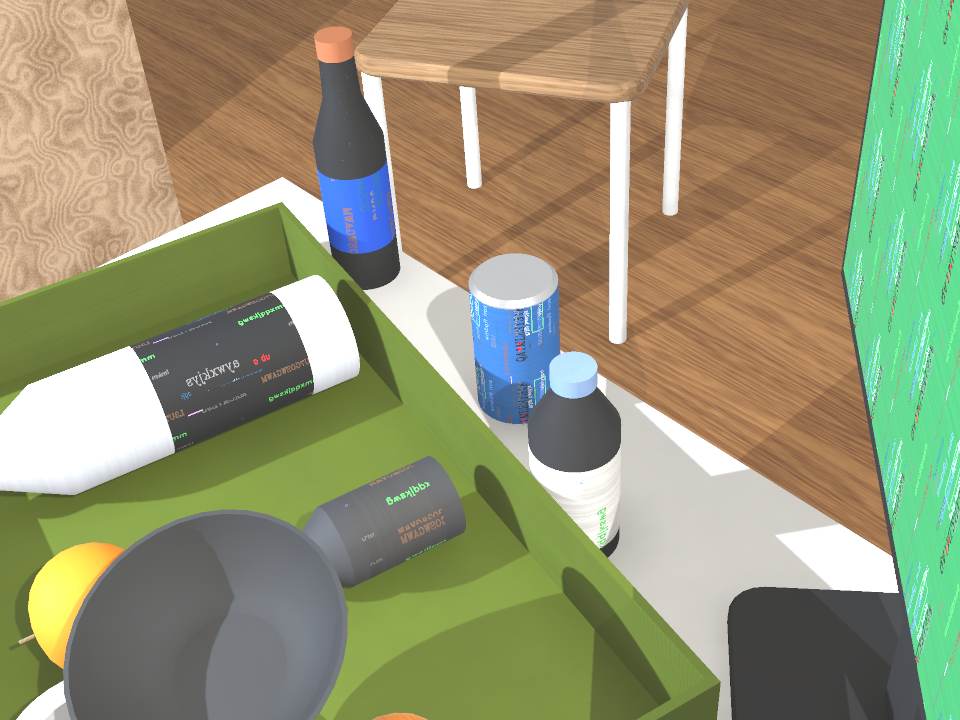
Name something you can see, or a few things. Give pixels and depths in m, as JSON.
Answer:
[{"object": "bowl", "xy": [210, 625], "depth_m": 0.749}]

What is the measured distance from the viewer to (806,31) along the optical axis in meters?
2.797

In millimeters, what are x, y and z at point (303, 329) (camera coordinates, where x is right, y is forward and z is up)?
(-134, 949, 23)

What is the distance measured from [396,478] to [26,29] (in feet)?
2.520

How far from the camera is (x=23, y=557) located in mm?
892

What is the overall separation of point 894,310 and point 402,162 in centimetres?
184.7

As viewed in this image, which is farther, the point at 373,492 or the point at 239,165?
the point at 239,165

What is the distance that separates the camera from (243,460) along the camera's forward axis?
954mm

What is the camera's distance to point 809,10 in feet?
9.436

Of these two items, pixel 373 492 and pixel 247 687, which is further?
pixel 373 492

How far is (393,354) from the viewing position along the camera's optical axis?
96.5 cm

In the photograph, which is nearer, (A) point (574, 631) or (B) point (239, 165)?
(A) point (574, 631)

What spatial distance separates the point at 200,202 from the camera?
2.405 metres

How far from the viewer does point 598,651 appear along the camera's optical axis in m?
0.800

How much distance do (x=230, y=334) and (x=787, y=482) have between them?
104.0cm

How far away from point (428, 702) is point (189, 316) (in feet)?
1.523

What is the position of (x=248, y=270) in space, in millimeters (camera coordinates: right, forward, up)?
(-206, 1111, 80)

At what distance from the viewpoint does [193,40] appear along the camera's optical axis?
2.955m
